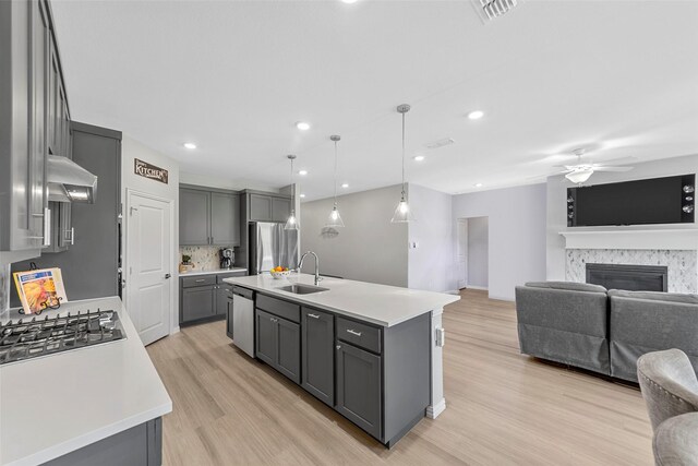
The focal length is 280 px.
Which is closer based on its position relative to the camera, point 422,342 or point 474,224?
point 422,342

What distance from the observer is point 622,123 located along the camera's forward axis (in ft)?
9.91

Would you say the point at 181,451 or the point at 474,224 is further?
the point at 474,224

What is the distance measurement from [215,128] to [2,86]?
8.35 feet

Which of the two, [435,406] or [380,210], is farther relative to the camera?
[380,210]

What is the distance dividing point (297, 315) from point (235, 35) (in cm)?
214

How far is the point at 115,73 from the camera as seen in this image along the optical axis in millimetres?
2035

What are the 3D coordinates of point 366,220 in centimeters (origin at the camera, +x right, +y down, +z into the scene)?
(45, -30, 687)

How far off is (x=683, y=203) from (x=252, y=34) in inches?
251

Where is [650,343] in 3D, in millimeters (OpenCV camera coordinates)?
(2727, 996, 2502)

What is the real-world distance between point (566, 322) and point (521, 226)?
390 cm

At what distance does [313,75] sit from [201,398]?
2905 mm

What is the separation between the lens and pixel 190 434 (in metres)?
2.03

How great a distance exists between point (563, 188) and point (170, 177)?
695 cm

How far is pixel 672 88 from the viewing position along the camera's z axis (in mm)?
2311

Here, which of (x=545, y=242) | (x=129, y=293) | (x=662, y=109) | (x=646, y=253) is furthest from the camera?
(x=545, y=242)

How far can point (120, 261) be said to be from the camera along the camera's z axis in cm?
272

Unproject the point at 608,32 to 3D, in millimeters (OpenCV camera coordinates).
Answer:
(1566, -1213, 1673)

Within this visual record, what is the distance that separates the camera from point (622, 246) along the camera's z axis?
4.75 m

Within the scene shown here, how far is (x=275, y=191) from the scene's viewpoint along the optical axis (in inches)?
255

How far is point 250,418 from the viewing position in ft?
7.27

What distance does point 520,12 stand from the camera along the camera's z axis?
5.00ft

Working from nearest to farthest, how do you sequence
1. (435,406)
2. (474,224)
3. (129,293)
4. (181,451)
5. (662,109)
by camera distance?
(181,451) < (435,406) < (662,109) < (129,293) < (474,224)
